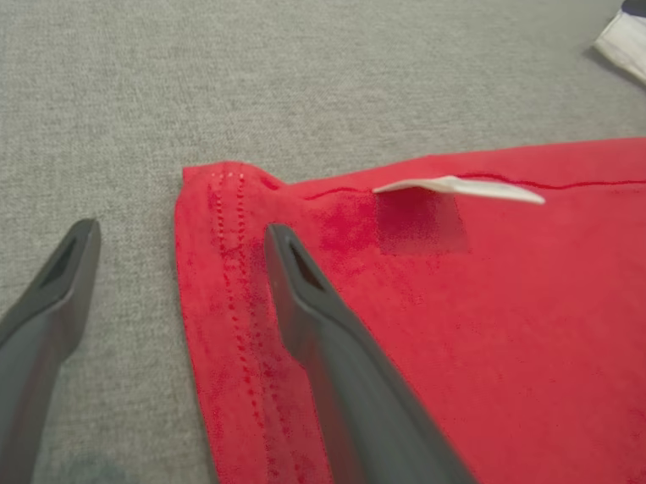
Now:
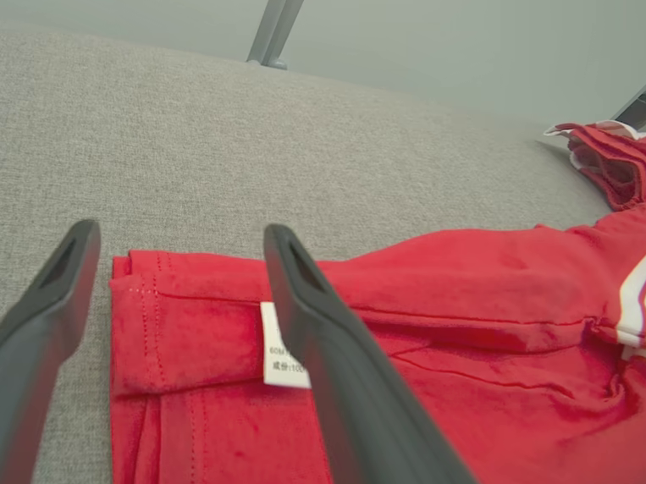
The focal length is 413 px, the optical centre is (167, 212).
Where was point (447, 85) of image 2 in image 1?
out of view
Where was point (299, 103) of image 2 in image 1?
[446, 31]
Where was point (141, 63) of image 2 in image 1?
[168, 1]
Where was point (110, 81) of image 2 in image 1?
[122, 53]
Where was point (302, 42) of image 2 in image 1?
out of view
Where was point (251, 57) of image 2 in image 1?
out of view
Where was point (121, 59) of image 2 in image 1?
out of view
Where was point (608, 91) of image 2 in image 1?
out of view
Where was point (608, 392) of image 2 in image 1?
out of view
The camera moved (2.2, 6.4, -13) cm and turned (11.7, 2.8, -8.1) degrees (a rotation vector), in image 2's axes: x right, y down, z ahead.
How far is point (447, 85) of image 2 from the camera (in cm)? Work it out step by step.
In image 1: out of view, so can't triangulate
Estimated depth ≈ 79.8 cm
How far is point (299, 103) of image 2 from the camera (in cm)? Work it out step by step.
In image 1: (446, 31)
Lens distortion: small
Corrected for the turn = (446, 31) rotated by (-11.7, -2.8, 8.1) degrees = (419, 163)
Parallax in x = 419 - 299 = 120 px
Pixels from centre = 419 - 167 = 252 px
Depth = (focal length * move right - pixels from centre * move ahead) / parallax = (413 * 2.2 - 252 * (-13)) / 120 = (908.6 - (-3276)) / 120 = 4184.6 / 120 = 34.9 cm
